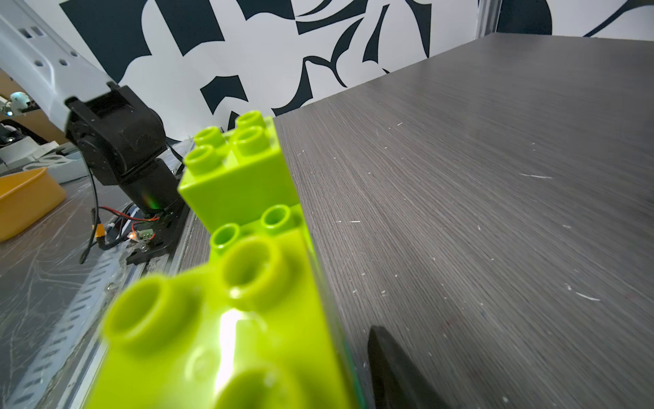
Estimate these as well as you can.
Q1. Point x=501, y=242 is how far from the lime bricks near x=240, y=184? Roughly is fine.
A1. About 204 mm

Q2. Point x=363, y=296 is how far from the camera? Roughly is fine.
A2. About 179 mm

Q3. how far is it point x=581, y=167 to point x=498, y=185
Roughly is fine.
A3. About 70 mm

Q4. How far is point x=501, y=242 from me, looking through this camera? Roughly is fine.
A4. About 180 mm

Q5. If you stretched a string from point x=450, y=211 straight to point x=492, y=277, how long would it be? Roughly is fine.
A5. About 67 mm

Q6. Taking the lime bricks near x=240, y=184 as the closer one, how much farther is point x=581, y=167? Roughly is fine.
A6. About 142 mm

